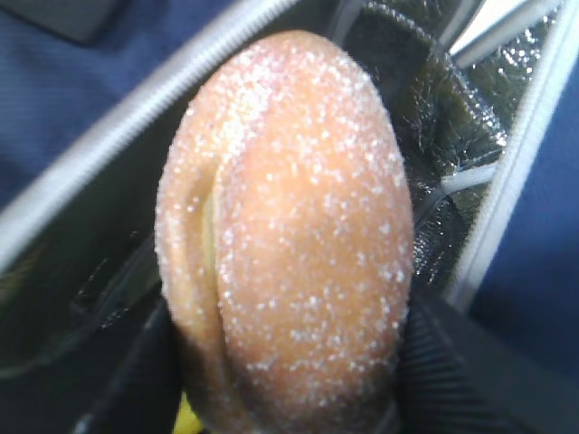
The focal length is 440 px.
Operator: What distance is the spot at (512, 405) from the camera at? Tell me briefly.
Robot: The spot at (512, 405) sits 2.4 in from the camera.
Operator: I want to know how far the bread near (289, 226) is from the camera. Tell me briefly.
Robot: Measured from the camera, the bread near (289, 226) is 2.9 in away.
Operator: How far back from the lens is the spot at (407, 363)? Tell me briefly.
Robot: The distance from the camera to the spot at (407, 363) is 3.6 in.
Operator: please estimate depth for the spot at (229, 248)
Tell me briefly.
Robot: Measured from the camera, the spot at (229, 248) is 3.1 in away.
Operator: Find the real distance, not the image one, between the spot at (229, 248) and the bread near (289, 226). Tell me briefly.
Robot: The distance of the spot at (229, 248) from the bread near (289, 226) is about 0.5 in.
Operator: Looking at this photo, what's the depth of the spot at (223, 76)? Tell me briefly.
Robot: The distance between the lens and the spot at (223, 76) is 3.3 in.
